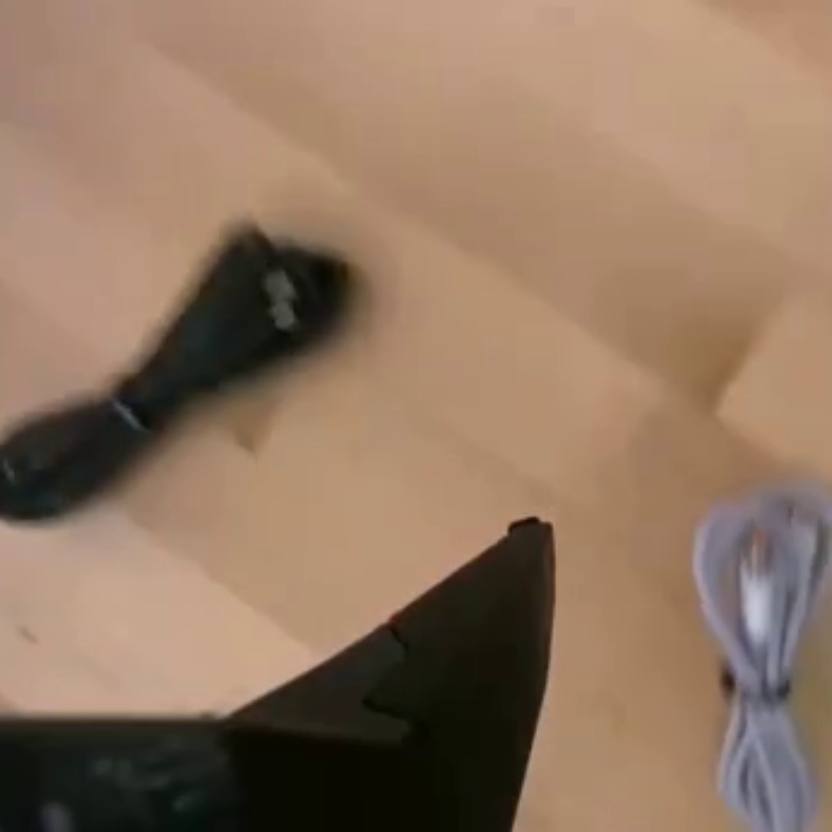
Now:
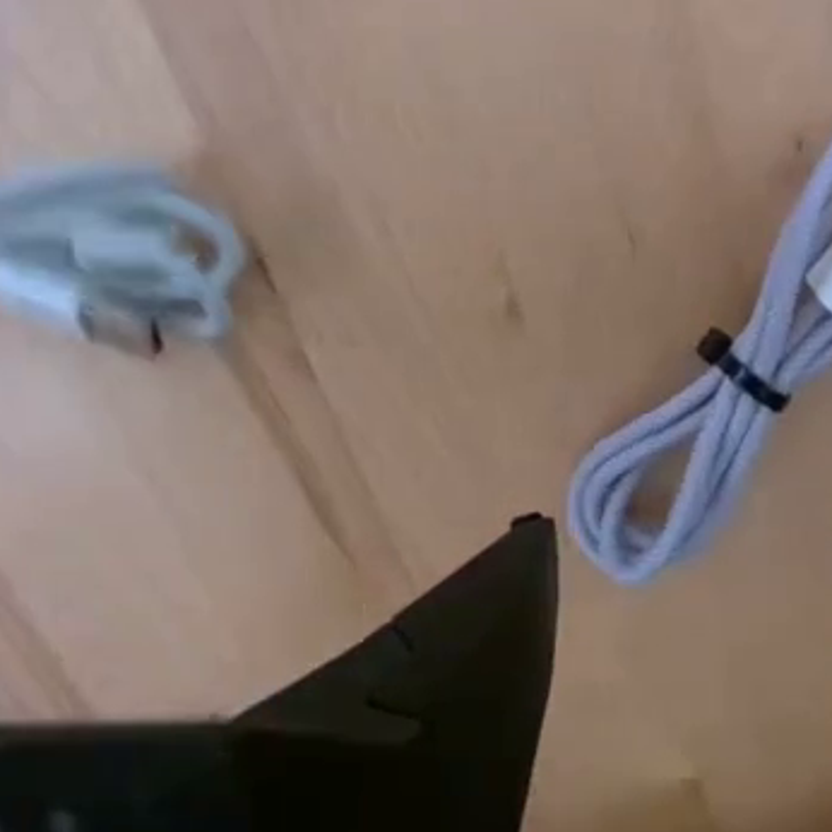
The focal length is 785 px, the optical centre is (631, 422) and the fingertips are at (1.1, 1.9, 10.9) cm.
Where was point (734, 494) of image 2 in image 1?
[803, 770]
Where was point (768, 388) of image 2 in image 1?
[768, 691]
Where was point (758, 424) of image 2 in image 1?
[781, 716]
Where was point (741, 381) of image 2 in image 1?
[752, 697]
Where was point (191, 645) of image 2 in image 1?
out of view
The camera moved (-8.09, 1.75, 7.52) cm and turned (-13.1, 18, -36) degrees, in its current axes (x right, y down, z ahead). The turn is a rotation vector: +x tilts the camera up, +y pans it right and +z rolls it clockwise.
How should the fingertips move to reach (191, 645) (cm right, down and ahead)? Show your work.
Same point in image 1: out of view, so can't triangulate
Depth by eye ≈ 19.2 cm
Right of the camera = (x − centre x) × depth / focal length = (191 − 631) × 19.2 / 785 = -10.8 cm
Down from the camera = (y − centre y) × depth / focal length = (645 − 422) × 19.2 / 785 = 5.5 cm
Offset = (right, down, depth) − fingertips = (-10.8, 5.5, 19.2) − (1.1, 1.9, 10.9) = (-11.9, 3.6, 8.3) cm
If I closed now, would that point be between the fingertips? no
